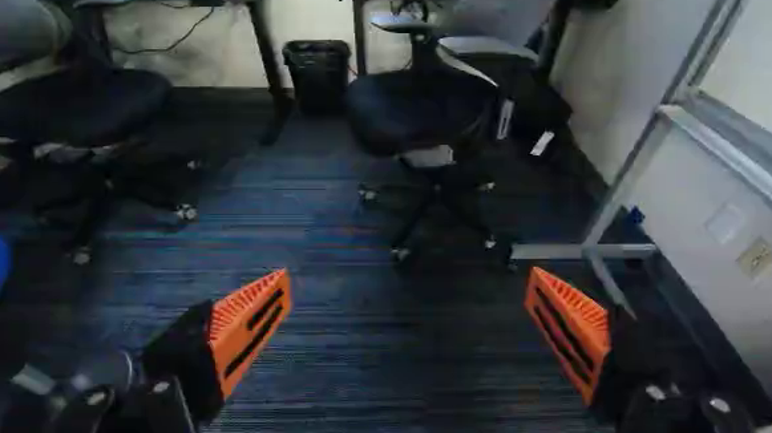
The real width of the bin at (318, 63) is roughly thirty-two centimetres.
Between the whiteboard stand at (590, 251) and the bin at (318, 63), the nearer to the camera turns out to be the whiteboard stand.
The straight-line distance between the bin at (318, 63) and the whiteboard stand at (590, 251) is one hundred sixty-six centimetres.
